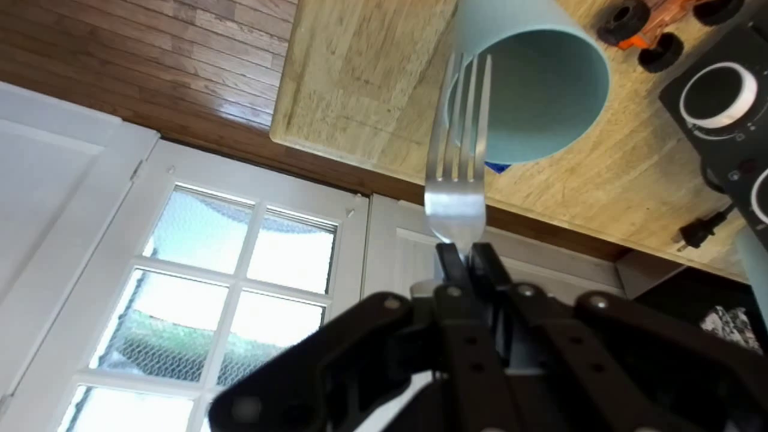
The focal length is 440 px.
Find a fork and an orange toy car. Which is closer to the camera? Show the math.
Fork: at (454, 189), depth ≈ 19.1 cm
Orange toy car: at (633, 29), depth ≈ 29.3 cm
Compare the depths: 19.1 < 29.3
Closer to the camera: fork
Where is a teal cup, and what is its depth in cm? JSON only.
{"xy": [550, 75], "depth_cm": 28.6}
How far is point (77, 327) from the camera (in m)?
1.235
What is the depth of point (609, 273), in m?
2.123
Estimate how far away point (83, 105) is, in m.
1.585
